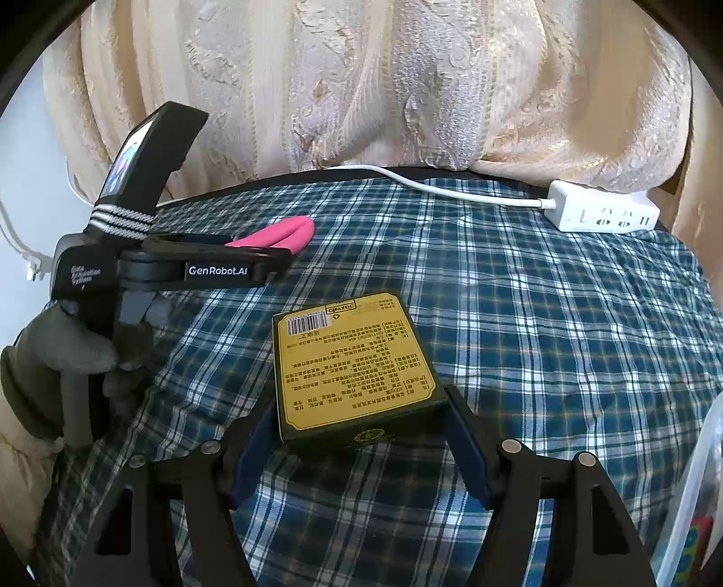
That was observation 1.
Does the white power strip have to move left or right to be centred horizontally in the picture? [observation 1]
left
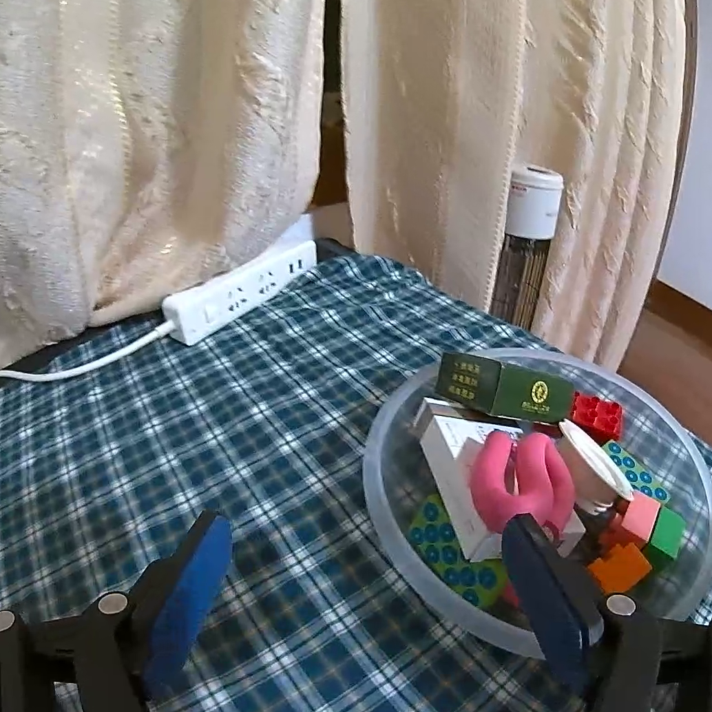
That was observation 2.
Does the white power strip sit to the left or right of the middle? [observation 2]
left
